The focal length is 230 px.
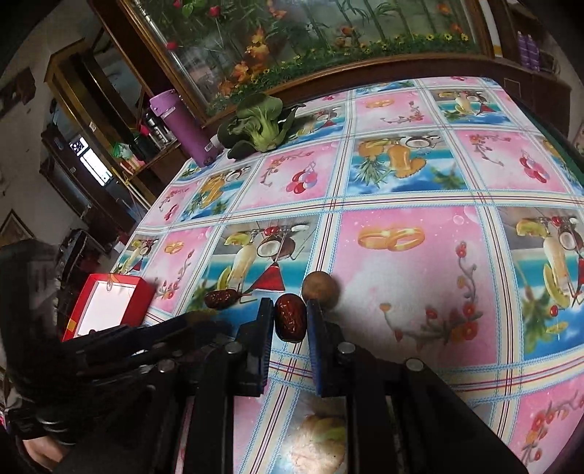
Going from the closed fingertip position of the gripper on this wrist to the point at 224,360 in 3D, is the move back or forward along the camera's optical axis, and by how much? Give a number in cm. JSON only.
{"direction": "back", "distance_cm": 6.2}

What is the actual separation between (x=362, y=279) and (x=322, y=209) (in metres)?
0.085

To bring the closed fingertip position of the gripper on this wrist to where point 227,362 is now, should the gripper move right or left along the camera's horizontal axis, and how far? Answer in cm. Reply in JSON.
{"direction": "left", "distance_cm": 2.2}

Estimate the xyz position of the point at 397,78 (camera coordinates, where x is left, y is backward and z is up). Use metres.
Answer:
(-0.503, -0.738, 0.784)

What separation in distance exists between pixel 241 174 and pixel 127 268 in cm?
26.8

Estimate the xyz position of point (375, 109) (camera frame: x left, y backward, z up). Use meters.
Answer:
(-0.141, -0.300, 0.226)

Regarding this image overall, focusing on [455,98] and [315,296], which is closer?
[315,296]

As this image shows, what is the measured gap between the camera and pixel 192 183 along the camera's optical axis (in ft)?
1.417

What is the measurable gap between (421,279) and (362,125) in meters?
0.256

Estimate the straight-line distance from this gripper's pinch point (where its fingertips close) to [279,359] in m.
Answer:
0.040

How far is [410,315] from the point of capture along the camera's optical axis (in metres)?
0.118

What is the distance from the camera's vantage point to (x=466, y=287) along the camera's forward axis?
0.357 feet

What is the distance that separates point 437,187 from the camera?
0.163 meters

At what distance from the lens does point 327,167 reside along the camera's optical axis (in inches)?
9.81

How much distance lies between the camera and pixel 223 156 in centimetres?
45.1

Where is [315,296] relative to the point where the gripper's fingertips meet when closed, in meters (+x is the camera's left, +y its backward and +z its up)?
(-0.015, -0.010, 0.005)

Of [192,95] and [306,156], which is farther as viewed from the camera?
[192,95]

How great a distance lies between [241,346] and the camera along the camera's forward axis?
7.5 cm

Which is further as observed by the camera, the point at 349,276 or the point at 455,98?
the point at 455,98

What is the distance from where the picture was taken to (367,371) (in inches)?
2.50

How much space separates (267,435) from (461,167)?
10.80 inches

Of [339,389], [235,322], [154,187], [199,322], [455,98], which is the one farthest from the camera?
[154,187]

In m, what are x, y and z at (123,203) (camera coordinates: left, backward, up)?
(2.818, -3.013, 0.738)

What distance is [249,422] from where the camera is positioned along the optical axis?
113 mm

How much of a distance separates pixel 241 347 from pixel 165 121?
1.670ft

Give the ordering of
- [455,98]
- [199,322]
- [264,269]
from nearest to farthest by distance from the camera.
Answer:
[199,322] → [264,269] → [455,98]

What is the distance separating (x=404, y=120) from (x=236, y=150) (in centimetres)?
28.0
